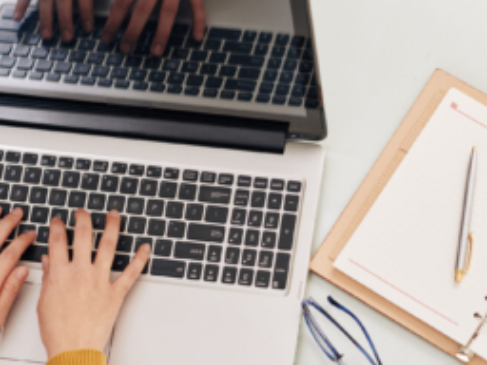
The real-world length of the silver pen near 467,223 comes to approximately 13 cm.
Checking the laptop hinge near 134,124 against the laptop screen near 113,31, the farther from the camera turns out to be the laptop hinge.
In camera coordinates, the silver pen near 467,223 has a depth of 76 cm.
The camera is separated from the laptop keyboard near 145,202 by 76 cm.
